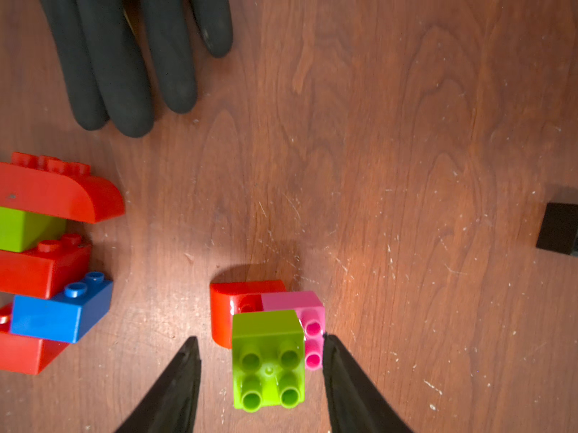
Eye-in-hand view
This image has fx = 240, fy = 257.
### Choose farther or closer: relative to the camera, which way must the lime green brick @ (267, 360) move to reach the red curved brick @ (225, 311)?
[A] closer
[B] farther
B

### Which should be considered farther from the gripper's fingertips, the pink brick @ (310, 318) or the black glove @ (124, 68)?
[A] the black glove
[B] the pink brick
A

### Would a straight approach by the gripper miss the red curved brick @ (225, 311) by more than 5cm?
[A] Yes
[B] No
B

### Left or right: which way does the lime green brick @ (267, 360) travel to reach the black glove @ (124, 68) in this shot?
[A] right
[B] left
B

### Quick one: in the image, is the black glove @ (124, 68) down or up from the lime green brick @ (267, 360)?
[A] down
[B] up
B

